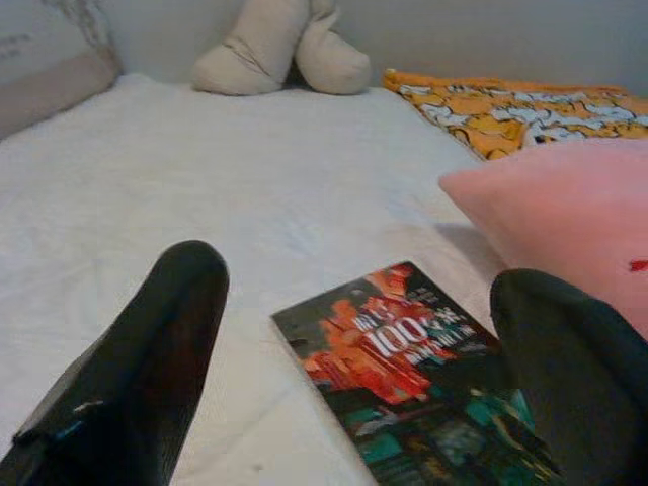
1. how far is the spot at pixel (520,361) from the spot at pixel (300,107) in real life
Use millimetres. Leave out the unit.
931
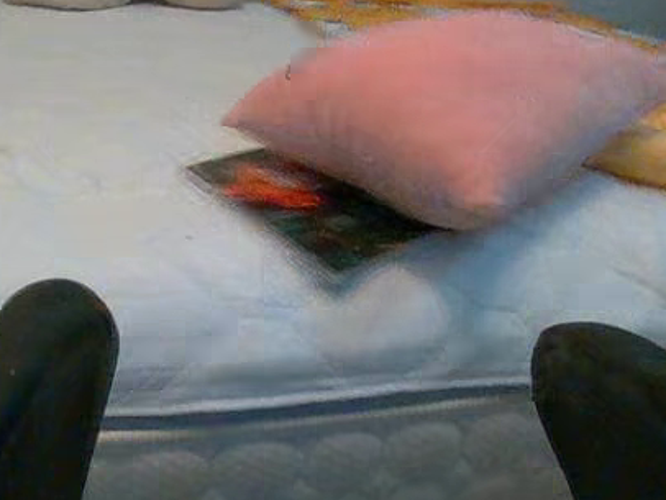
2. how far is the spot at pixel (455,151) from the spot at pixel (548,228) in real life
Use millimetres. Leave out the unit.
174
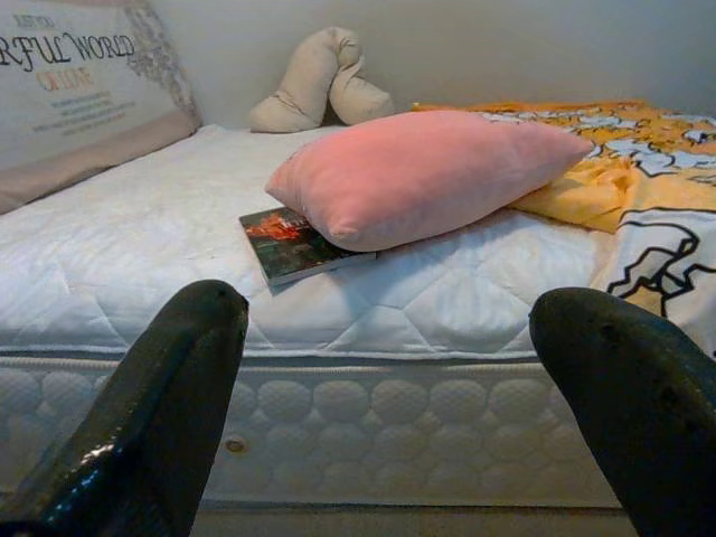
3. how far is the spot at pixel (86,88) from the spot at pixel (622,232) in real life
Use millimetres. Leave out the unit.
1208
